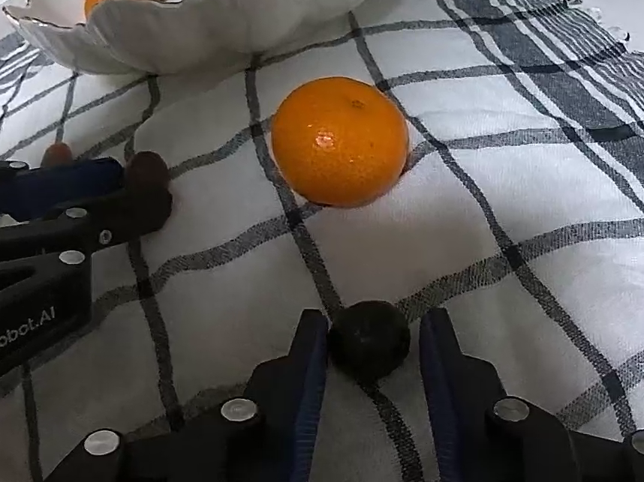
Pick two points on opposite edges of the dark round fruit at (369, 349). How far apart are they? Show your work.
Real size ≈ 2.3 cm
Edges: (369, 300), (369, 384)
Size in the image = 384 - 300 = 84 px
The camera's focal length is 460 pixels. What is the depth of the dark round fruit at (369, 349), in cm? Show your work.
Distance from the camera = focal length · real size / size in the image = 460 · 2.3 / 84 = 12.6 cm
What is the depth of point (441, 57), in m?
0.218
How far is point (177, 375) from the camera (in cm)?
12.2
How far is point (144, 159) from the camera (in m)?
0.169
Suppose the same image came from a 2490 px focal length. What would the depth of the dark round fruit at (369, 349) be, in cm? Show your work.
Distance from the camera = focal length · real size / size in the image = 2490 · 2.3 / 84 = 68.2 cm
